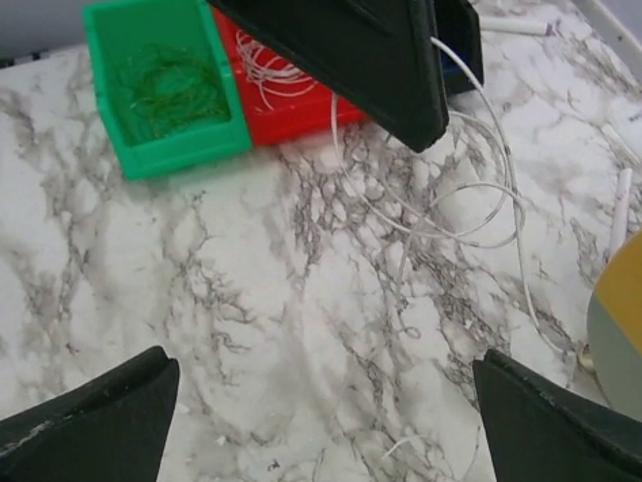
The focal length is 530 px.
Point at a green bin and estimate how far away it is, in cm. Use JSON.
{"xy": [126, 29], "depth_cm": 53.4}
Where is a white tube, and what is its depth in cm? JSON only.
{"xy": [497, 25], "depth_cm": 61.4}
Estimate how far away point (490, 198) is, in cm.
51.1
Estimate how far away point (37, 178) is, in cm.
52.5
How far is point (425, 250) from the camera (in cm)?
48.6
